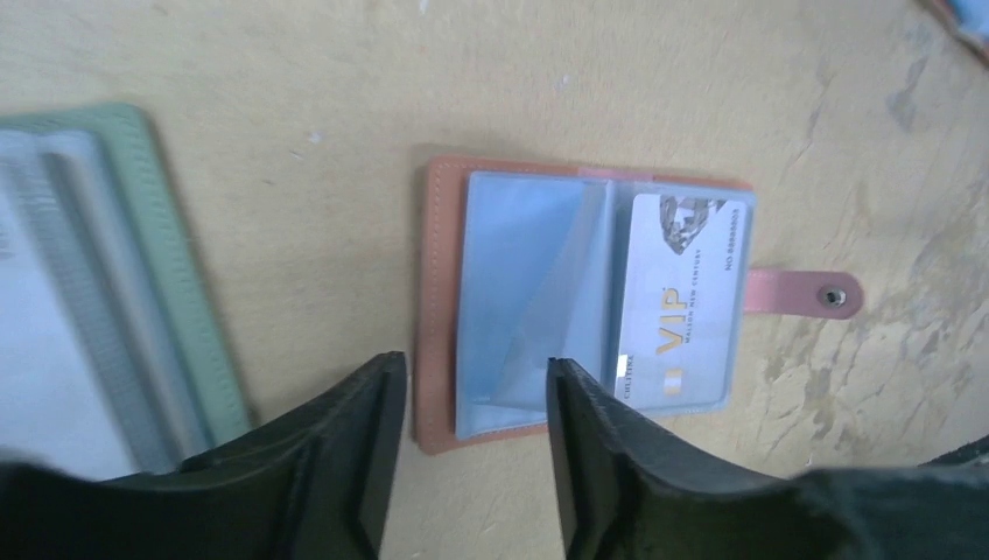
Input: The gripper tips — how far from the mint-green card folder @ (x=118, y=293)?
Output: approximately 3.7 in
